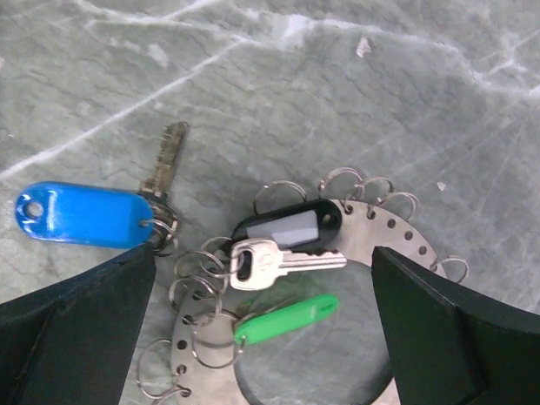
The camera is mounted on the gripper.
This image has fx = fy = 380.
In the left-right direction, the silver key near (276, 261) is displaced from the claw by 0.6 centimetres right.
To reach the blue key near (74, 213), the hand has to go left.
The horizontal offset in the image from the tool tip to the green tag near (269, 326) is 0.2 centimetres right.
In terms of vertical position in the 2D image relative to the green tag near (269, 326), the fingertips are further up.
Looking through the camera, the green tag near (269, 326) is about 16.1 centimetres away.
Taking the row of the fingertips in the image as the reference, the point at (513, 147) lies above it.
